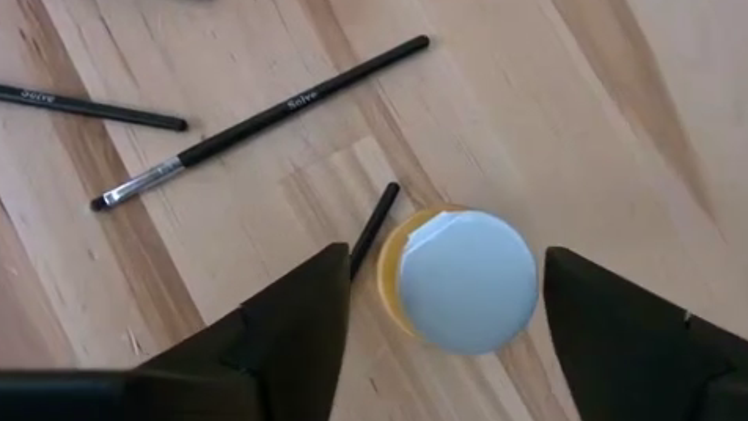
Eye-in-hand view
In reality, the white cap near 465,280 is 26 millimetres wide.
